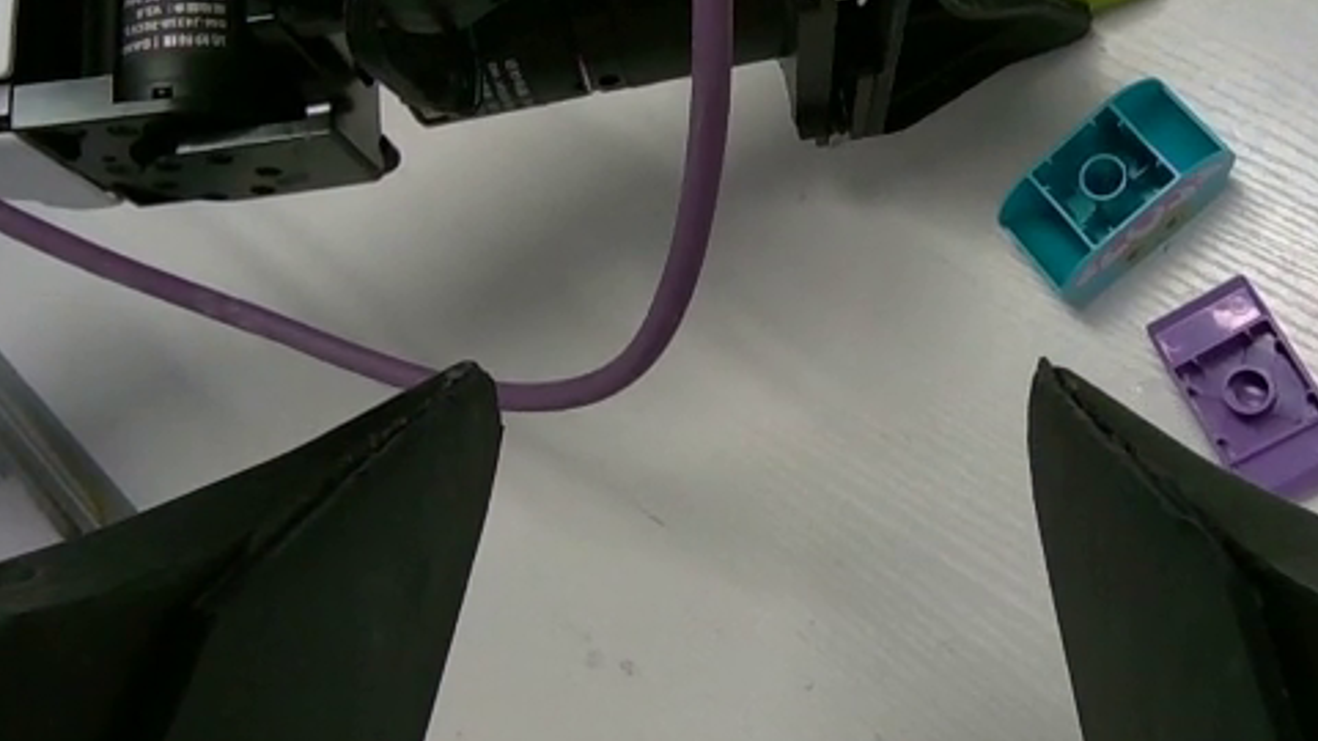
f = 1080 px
the purple plastic brick at (1275, 432) est. width = 30 mm
the purple plastic brick at (1275, 432) estimated length = 61 mm
sensor-to-purple plastic brick at (1275, 432) distance = 294 mm
